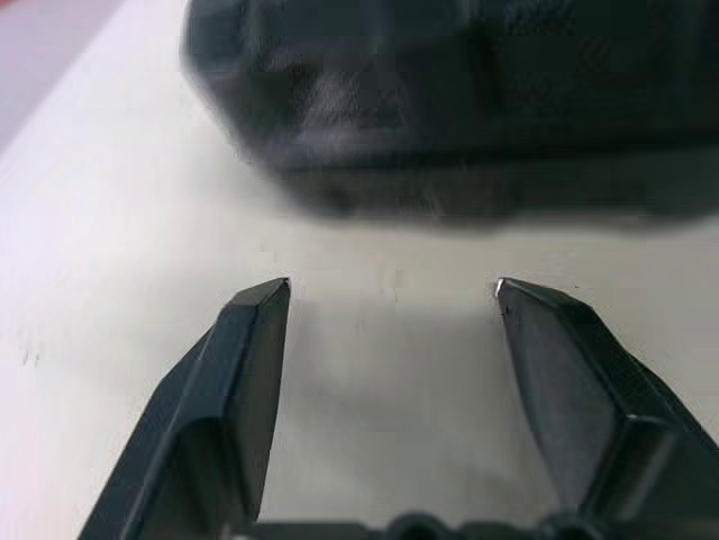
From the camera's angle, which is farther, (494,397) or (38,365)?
(38,365)

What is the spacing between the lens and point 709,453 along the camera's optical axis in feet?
0.19

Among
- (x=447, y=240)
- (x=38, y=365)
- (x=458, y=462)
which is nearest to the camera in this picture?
(x=458, y=462)

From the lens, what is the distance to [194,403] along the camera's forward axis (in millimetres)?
62

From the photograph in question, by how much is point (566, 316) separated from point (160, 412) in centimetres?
6.5

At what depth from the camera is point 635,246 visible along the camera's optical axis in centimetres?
9.4

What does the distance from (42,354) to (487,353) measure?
0.14 metres

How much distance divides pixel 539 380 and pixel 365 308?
0.05 meters

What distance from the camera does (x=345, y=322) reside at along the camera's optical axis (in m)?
0.11

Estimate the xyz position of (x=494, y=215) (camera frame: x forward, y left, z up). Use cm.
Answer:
(10.9, -3.4, 1.4)

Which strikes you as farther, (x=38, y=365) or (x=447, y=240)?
(x=38, y=365)

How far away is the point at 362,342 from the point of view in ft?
0.36

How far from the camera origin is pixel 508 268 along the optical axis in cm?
10.5

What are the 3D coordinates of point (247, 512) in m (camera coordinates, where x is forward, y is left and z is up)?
(0.070, 0.018, -0.038)

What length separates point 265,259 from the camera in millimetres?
129

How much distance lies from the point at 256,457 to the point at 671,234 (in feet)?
0.30

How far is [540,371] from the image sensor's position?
81 mm
